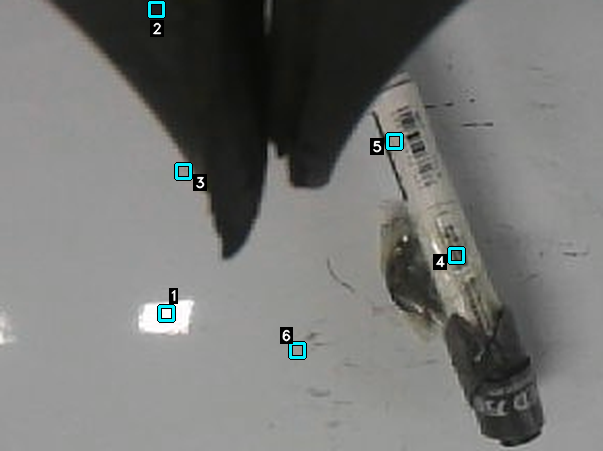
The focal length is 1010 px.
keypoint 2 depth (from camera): 8 cm
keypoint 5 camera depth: 32 cm
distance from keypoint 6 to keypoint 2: 25 cm
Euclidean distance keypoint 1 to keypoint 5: 9 cm
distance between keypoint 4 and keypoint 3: 9 cm
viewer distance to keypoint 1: 32 cm
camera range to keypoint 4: 30 cm
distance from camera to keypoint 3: 32 cm
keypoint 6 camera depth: 32 cm
